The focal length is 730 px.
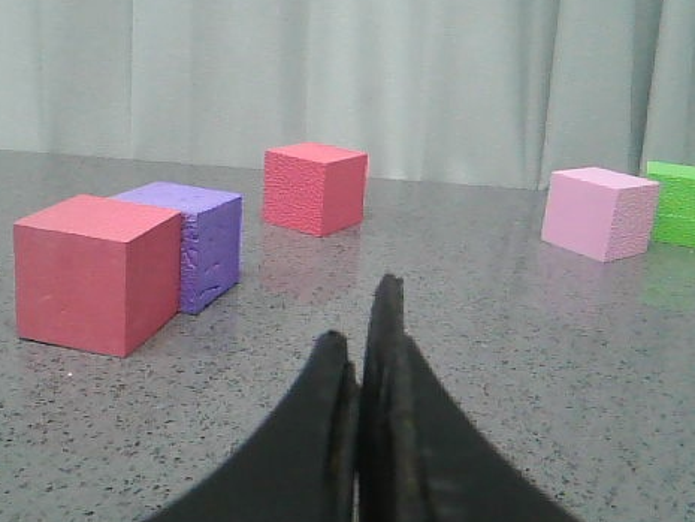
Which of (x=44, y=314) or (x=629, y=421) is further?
(x=44, y=314)

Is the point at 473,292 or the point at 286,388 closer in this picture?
the point at 286,388

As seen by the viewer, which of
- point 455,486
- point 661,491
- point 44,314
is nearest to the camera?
point 455,486

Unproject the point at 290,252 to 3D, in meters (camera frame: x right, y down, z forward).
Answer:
(-0.042, -0.007, 0.539)

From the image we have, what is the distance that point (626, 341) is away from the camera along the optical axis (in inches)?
16.96

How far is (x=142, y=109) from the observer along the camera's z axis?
0.77 m

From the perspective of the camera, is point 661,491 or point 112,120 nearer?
point 661,491

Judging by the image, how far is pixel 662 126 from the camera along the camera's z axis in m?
0.77

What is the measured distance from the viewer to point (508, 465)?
0.252ft

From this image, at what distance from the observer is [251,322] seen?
421 millimetres

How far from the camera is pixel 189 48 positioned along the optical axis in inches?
29.70

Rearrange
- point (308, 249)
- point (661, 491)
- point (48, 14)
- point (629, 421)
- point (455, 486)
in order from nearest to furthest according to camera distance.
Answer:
point (455, 486), point (661, 491), point (629, 421), point (308, 249), point (48, 14)

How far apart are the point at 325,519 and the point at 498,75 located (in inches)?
29.61

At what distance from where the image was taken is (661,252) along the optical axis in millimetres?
610

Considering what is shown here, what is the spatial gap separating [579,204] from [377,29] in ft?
1.00

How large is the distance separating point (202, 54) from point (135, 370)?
0.48m

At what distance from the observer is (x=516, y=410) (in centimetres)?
34.8

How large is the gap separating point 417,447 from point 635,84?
0.78 metres

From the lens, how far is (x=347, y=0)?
745 mm

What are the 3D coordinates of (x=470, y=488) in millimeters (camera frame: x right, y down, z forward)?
(12, 21, 71)

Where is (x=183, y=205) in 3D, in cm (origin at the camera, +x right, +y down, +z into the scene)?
(-9.4, -3.2, 42.2)

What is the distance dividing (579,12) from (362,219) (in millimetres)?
323

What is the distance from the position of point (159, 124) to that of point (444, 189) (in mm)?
310
